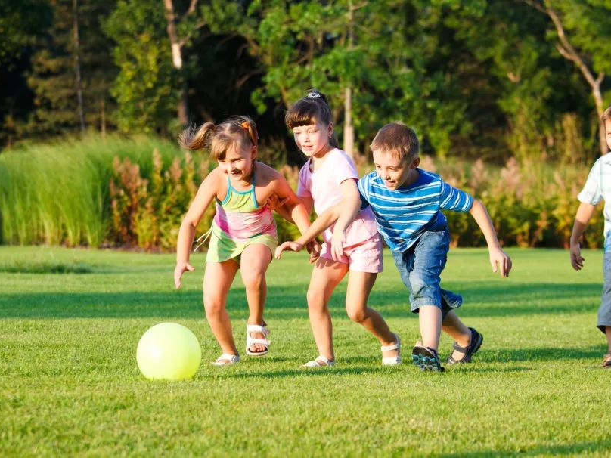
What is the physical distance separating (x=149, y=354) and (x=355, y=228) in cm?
158

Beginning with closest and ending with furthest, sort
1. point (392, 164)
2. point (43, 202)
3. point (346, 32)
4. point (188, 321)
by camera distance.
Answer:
point (392, 164)
point (188, 321)
point (43, 202)
point (346, 32)

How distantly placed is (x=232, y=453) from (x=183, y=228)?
8.81 ft

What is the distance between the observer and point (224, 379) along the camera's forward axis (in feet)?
18.1

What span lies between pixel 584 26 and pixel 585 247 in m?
19.7

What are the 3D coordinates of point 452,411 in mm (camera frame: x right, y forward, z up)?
(667, 4633, -828)

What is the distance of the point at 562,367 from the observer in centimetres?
640

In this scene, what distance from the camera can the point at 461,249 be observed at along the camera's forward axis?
20926 mm

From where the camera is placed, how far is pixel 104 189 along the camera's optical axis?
778 inches

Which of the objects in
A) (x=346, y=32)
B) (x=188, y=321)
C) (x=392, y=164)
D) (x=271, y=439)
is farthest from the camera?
(x=346, y=32)

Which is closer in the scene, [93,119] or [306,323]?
[306,323]

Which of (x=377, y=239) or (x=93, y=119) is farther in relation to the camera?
(x=93, y=119)

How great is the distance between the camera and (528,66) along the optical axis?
43090 millimetres

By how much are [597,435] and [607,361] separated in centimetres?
249

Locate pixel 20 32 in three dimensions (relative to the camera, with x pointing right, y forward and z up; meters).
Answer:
(-10.47, 37.90, 7.23)

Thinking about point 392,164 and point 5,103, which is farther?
point 5,103

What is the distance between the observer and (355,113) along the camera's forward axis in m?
32.4

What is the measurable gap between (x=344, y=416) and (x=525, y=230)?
18.3 metres

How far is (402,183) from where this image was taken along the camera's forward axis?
241 inches

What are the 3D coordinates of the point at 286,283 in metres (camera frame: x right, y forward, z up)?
(-0.25, 13.49, -0.71)

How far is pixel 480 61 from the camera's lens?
46440 mm

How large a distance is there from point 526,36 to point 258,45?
450 inches

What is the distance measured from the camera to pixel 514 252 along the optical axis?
20.3m
